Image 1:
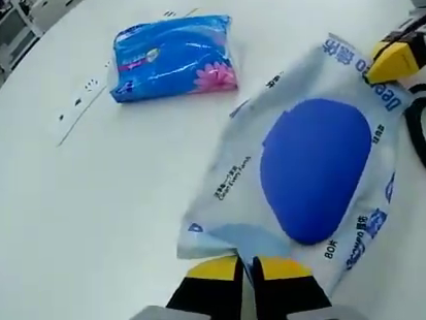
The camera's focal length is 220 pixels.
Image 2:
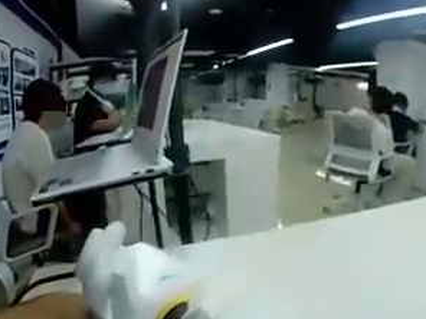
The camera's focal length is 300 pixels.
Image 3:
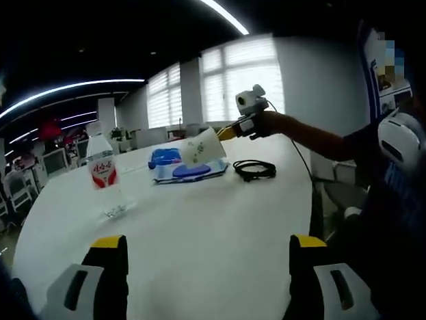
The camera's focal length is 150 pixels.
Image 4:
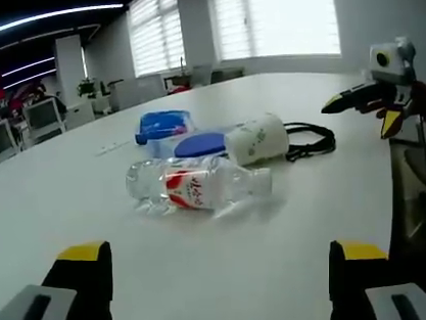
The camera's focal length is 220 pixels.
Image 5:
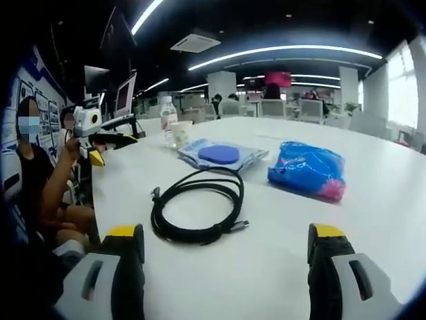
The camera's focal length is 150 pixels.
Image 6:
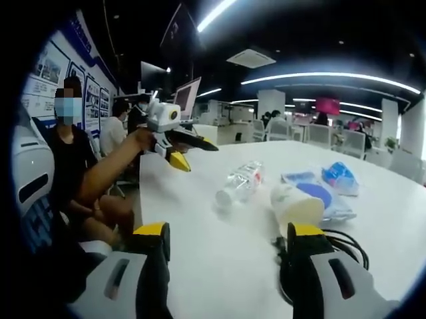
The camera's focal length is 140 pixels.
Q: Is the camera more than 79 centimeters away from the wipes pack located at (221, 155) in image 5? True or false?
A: false
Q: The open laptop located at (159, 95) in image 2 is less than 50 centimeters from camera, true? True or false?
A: false
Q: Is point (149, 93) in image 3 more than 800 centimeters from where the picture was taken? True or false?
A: false
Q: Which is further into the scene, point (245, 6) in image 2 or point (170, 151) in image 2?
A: point (245, 6) in image 2
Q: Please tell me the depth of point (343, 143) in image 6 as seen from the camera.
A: 198.5 centimeters
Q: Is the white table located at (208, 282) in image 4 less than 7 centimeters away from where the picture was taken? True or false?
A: false
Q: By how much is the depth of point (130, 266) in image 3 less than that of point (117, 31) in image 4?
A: 399.2 centimeters
